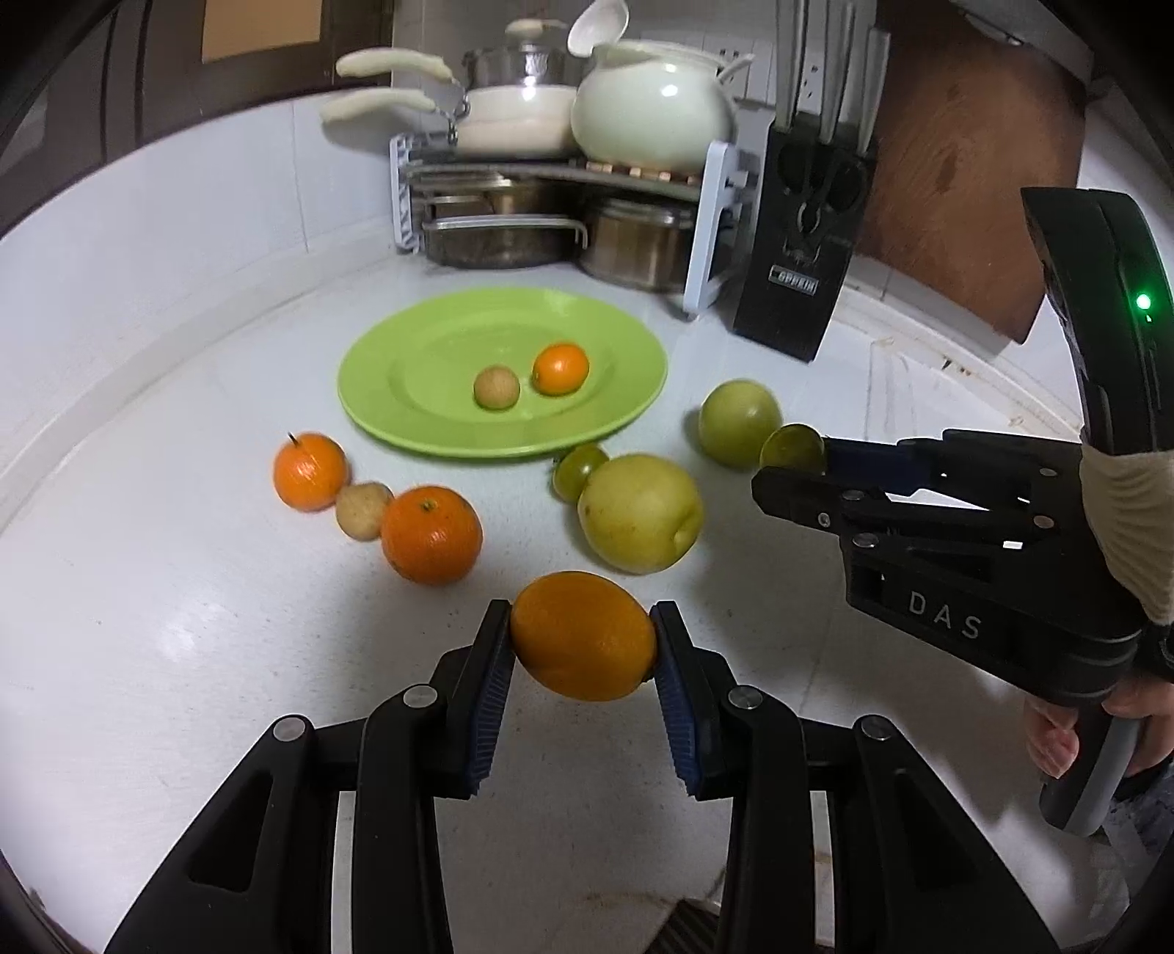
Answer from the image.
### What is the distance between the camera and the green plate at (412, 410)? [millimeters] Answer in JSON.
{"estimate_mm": 250}

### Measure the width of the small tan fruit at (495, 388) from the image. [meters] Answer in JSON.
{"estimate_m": 0.027}

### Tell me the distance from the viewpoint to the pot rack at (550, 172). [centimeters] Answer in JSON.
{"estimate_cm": 33.8}

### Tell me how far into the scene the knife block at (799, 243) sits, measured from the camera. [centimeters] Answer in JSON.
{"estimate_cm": 29.8}

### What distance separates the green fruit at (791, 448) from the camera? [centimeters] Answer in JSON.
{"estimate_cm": 15.9}

